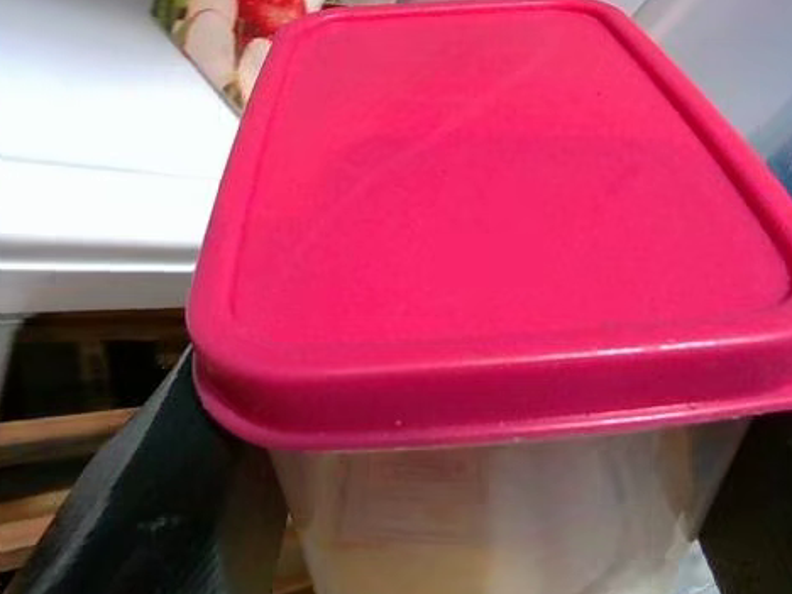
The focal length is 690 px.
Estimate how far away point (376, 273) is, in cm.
6.6
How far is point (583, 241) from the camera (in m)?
0.069
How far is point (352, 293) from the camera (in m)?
0.064
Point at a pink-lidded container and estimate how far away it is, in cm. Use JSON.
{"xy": [505, 281], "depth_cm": 6.5}
